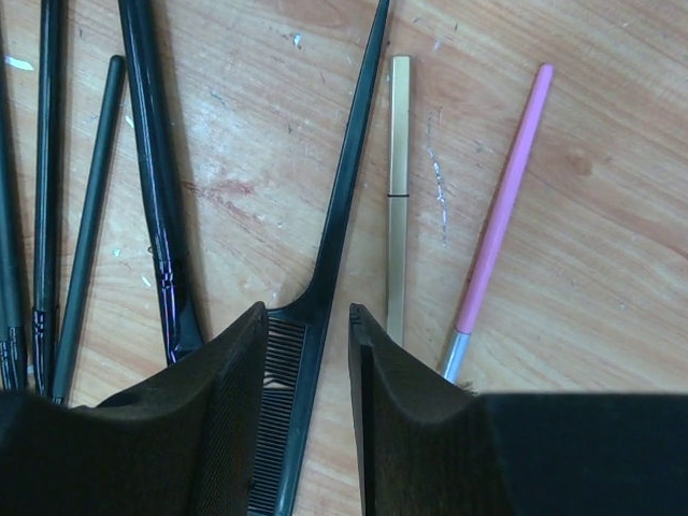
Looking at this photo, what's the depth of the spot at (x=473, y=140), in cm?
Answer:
14.1
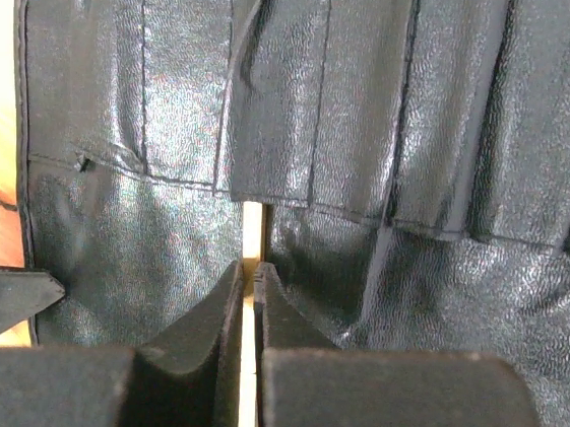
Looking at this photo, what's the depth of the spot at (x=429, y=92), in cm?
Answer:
11.6
